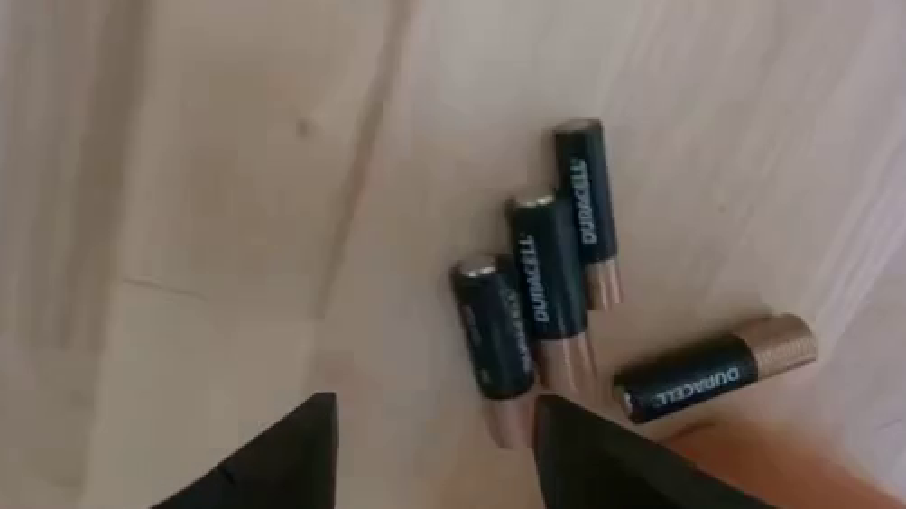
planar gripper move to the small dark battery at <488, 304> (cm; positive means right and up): (+1.3, +1.0)
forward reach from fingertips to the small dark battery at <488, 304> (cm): 3.0
